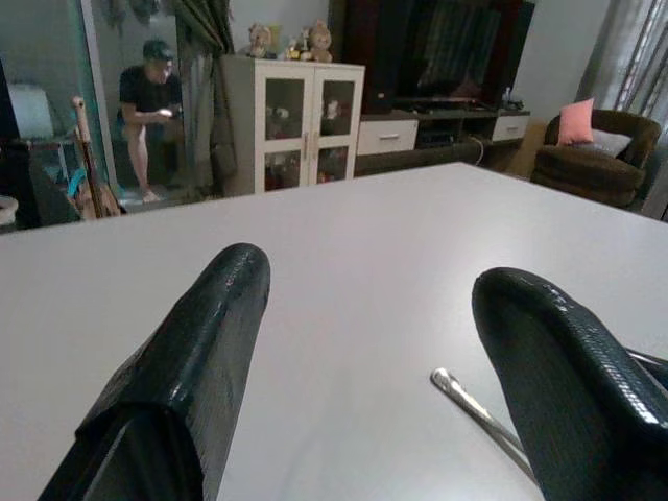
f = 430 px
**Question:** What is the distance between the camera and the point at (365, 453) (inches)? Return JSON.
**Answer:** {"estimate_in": 11.7}

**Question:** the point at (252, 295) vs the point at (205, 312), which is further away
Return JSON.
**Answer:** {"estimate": "point at (252, 295)"}

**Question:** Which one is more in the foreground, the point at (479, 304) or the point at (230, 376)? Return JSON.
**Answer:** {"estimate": "point at (230, 376)"}

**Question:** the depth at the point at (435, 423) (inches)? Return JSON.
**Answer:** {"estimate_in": 13.0}

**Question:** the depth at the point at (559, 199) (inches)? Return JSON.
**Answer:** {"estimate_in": 36.8}

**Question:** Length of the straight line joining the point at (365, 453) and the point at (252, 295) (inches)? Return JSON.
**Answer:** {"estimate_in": 9.8}

